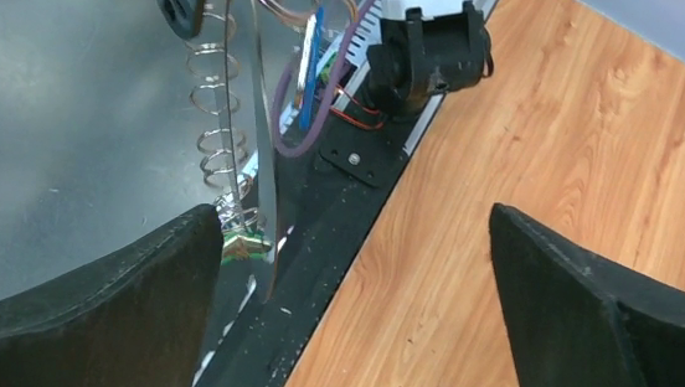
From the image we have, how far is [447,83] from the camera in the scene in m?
0.43

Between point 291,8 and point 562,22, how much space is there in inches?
12.73

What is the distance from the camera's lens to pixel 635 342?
0.07 meters

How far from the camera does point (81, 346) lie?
0.08 metres

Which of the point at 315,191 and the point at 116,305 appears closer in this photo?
the point at 116,305

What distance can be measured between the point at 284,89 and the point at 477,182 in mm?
214

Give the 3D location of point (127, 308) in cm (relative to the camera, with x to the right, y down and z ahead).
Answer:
(-3.8, 2.0, 9.6)

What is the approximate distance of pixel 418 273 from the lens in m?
0.50

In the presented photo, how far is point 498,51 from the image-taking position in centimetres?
58.9

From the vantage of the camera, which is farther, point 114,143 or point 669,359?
point 114,143

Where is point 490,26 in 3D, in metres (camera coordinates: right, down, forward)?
(0.171, -0.193, 0.597)

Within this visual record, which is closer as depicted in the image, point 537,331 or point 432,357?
point 537,331

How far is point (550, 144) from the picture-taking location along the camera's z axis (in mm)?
563

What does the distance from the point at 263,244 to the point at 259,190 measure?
0.05 meters

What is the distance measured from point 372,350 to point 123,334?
402 millimetres

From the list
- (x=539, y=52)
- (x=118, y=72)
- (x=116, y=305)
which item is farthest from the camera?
(x=539, y=52)

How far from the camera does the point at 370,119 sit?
1.746 ft

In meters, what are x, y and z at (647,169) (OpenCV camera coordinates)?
(0.336, -0.027, 0.573)

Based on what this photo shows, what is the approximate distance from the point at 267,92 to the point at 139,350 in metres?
0.45

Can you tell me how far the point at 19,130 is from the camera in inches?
18.98

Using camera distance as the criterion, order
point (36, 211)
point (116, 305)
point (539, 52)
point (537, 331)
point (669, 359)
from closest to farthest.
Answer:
point (669, 359) < point (116, 305) < point (537, 331) < point (36, 211) < point (539, 52)

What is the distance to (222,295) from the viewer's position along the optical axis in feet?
1.52

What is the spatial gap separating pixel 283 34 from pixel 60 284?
0.49m
